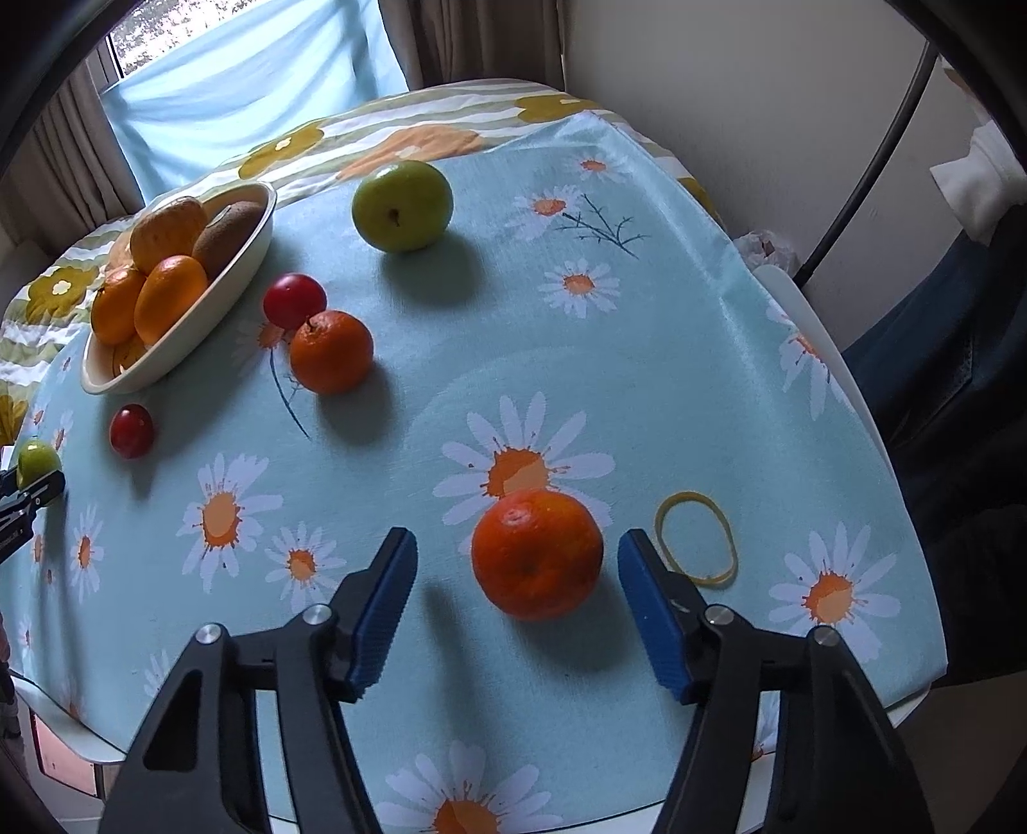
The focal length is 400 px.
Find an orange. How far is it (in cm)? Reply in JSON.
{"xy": [536, 551], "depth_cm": 10.1}
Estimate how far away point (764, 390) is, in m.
0.15
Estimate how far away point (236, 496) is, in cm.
14.3
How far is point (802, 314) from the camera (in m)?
0.12
